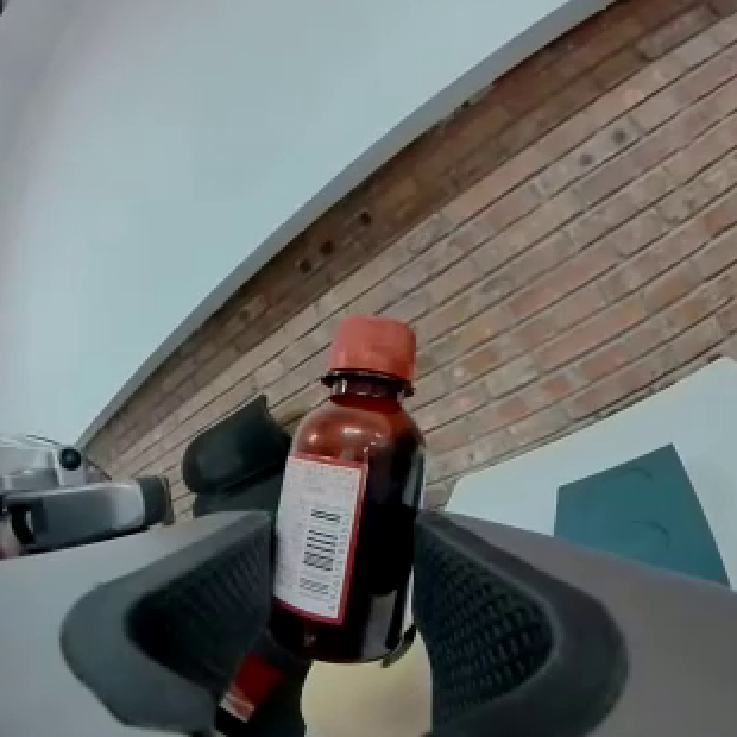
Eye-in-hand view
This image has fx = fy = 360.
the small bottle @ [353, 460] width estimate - 3.8 cm.
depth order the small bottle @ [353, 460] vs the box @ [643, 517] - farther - The box.
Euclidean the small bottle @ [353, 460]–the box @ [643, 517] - 36.5 cm.
